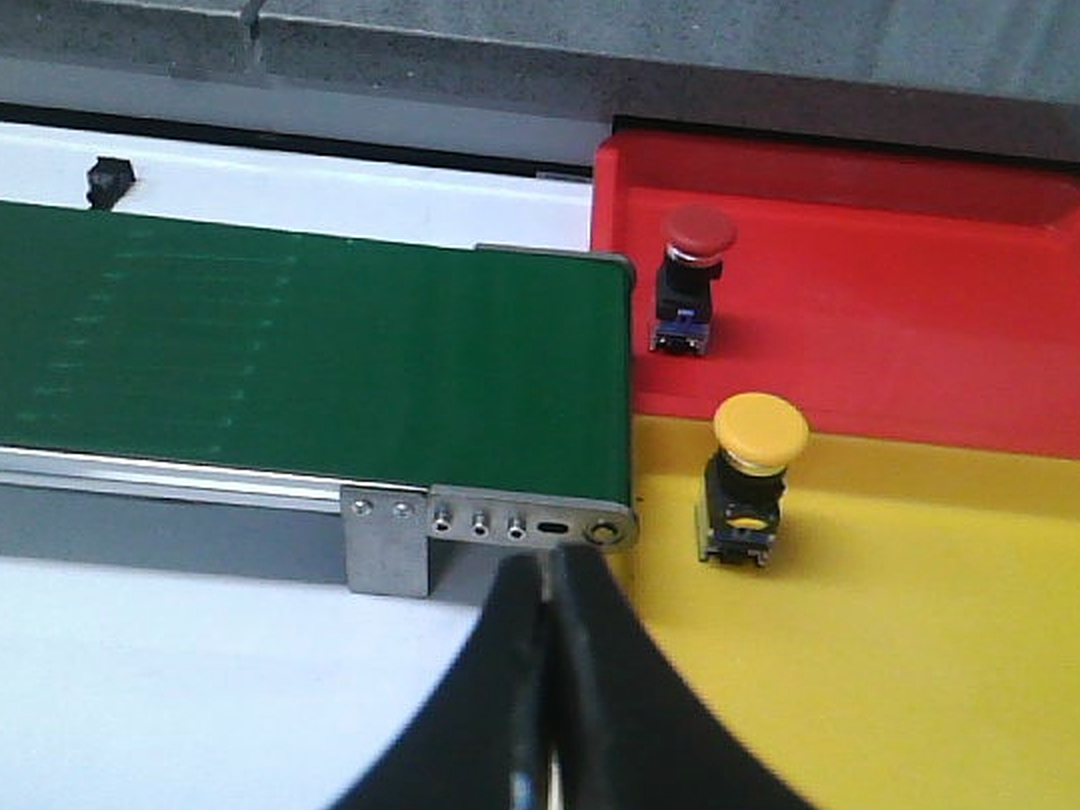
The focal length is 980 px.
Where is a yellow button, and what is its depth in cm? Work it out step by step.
Position in the image: (763, 433)
Edges: (715, 431), (809, 431)
Apparent size = 809 - 715 = 94 px
Actual size ≈ 3.7 cm
Depth = focal length · actual size / apparent size = 980 · 3.7 / 94 = 38.6 cm
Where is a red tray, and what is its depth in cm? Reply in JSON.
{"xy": [923, 301], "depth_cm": 57.9}
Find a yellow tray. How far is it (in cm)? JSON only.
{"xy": [955, 653], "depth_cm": 40.9}
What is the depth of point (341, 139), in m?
0.65
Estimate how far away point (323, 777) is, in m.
0.36
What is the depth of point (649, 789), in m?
0.07
